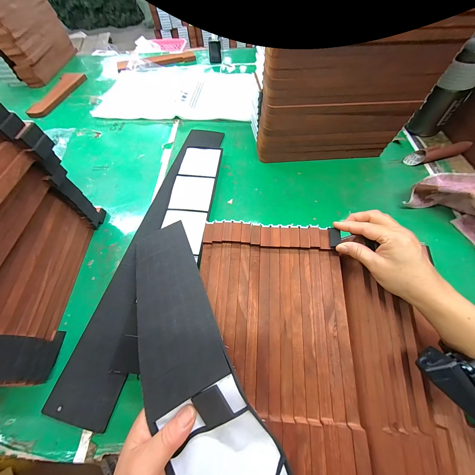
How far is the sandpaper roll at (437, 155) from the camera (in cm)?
48.2
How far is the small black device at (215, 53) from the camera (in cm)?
76.4
